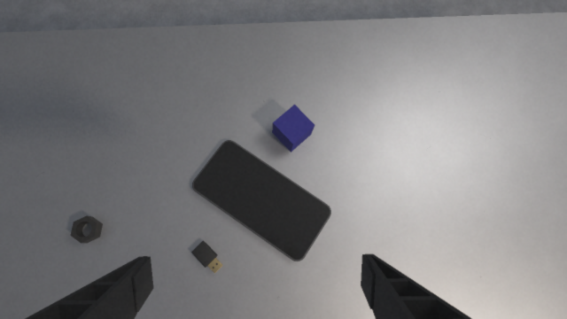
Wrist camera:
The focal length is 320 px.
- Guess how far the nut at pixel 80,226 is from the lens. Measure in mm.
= 357
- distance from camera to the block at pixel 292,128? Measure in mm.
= 370
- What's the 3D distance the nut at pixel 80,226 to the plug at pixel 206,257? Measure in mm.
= 147
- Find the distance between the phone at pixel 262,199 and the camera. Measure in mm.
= 374
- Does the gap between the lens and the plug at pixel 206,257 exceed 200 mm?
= yes
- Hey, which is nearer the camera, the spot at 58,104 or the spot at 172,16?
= spot at 58,104
